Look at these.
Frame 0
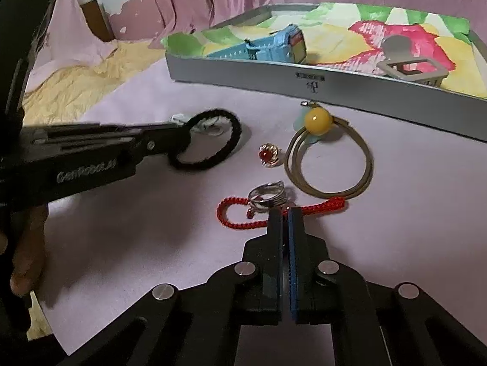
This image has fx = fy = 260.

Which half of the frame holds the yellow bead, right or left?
Right
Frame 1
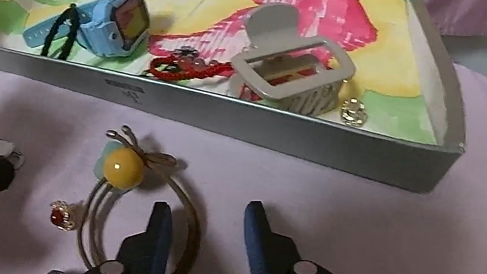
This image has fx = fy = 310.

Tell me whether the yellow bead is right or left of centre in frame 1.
Left
